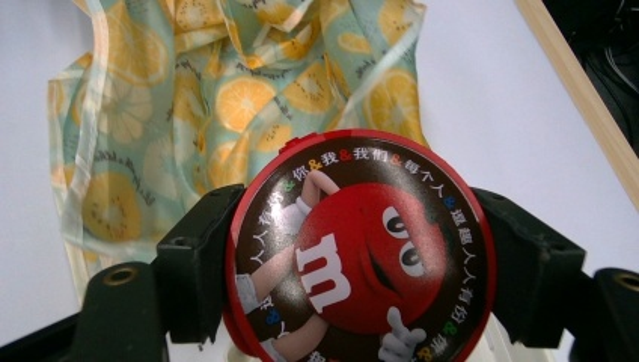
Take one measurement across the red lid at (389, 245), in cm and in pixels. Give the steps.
Actual size ≈ 6.2 cm
Opposite edges: (229, 245), (492, 245)
Size in the image = 492 - 229 = 263 px
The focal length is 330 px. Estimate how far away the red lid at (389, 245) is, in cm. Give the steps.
Distance = focal length · actual size / size in the image = 330 · 6.2 / 263 = 7.8 cm
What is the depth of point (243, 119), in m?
0.256
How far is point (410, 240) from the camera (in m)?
0.076
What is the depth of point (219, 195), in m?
0.087
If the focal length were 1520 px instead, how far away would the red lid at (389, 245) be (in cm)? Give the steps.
Distance = focal length · actual size / size in the image = 1520 · 6.2 / 263 = 35.8 cm
